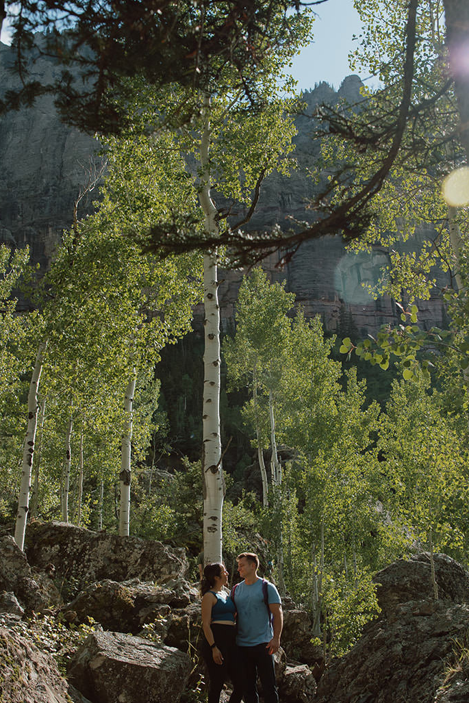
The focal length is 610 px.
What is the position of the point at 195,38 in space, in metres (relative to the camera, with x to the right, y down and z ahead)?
(-0.23, -1.81, 3.74)

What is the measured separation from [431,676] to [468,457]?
17.7 feet

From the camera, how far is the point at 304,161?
64.7 m

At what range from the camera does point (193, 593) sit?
911 cm

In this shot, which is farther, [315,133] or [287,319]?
[287,319]

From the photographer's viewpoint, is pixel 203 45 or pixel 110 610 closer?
pixel 203 45

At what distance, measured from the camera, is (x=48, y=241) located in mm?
58287

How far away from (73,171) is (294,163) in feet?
180

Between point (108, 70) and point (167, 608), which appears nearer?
point (108, 70)

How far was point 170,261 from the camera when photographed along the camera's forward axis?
41.9 ft

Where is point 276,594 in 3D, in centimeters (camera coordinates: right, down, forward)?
(40, 229, 556)

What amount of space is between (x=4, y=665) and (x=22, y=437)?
2255 cm

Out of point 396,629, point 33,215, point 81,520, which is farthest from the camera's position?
point 33,215

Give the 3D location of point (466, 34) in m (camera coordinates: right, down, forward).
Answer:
(0.92, -1.24, 2.53)

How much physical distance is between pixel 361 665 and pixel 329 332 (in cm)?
4969

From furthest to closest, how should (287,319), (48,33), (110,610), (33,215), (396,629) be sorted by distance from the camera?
1. (33,215)
2. (287,319)
3. (110,610)
4. (396,629)
5. (48,33)

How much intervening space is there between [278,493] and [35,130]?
2261 inches

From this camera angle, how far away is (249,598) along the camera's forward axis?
5616 mm

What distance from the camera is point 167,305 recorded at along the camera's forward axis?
14490 millimetres

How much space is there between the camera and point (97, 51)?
355 cm

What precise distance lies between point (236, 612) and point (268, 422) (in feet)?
77.7

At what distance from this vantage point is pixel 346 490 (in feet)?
61.1

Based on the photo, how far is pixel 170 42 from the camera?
3588 mm
